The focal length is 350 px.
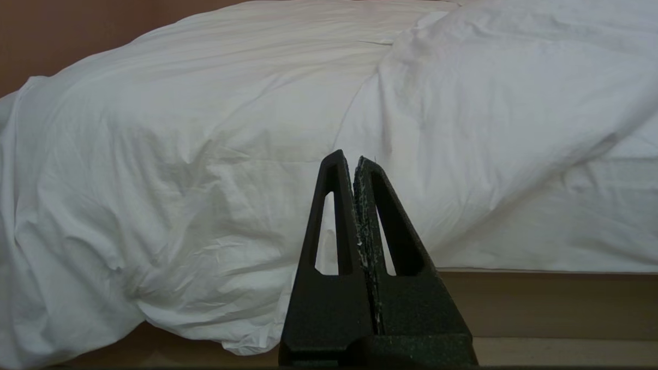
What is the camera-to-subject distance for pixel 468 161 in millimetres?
475

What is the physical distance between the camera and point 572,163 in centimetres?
49.3

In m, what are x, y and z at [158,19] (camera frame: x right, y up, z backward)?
(-1.187, 1.150, -2.425)

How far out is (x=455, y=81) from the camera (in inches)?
20.84

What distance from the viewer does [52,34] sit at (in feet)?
5.082

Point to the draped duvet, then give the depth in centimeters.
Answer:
(195, 149), 52.9 centimeters

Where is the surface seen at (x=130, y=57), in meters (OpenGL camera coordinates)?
(-0.396, 0.255, -0.694)

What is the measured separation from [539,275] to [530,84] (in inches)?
13.77

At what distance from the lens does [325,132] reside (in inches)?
20.69

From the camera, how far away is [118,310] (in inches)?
22.79

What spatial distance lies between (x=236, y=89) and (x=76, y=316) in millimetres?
437

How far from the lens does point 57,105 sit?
55.6cm

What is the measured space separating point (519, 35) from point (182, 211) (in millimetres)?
657

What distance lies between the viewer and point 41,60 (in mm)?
1500

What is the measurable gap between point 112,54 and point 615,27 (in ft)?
3.100

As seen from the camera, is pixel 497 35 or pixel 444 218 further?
pixel 497 35

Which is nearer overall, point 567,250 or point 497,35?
point 567,250

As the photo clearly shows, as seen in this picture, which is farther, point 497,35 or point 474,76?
point 497,35
